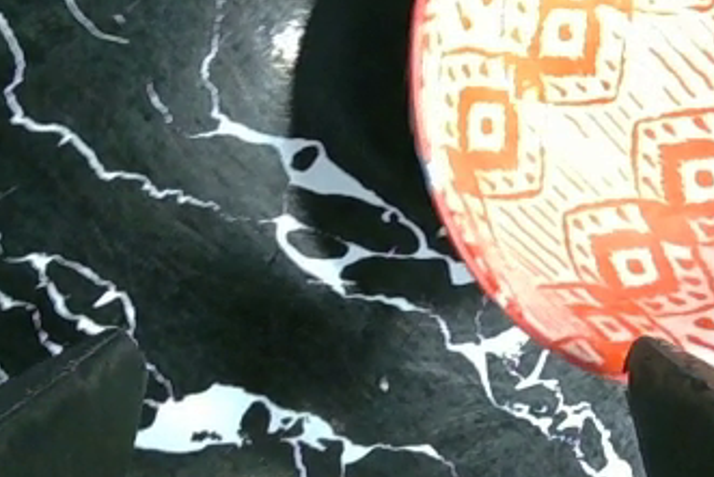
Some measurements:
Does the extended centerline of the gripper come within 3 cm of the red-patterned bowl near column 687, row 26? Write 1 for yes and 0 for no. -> 0
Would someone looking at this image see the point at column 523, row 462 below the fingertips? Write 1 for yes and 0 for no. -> 1
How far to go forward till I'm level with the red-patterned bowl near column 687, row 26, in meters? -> 0.088
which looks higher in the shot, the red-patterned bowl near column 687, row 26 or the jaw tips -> the red-patterned bowl near column 687, row 26
